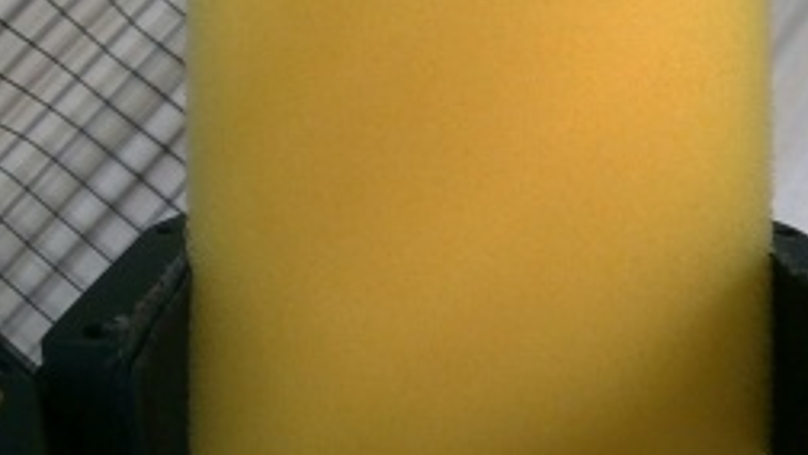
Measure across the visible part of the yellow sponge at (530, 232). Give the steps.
Real span ≈ 6.5 cm
Edge pixels: (190, 232), (767, 232)
Span in the image = 767 - 190 = 577 px
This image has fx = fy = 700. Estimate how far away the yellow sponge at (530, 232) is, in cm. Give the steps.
Depth = focal length * real span / span in the image = 700 * 6.5 / 577 = 7.9 cm
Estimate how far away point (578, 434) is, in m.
0.07
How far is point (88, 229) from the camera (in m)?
0.23
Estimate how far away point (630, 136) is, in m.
0.07
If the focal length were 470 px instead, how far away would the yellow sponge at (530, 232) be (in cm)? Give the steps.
Depth = focal length * real span / span in the image = 470 * 6.5 / 577 = 5.3 cm
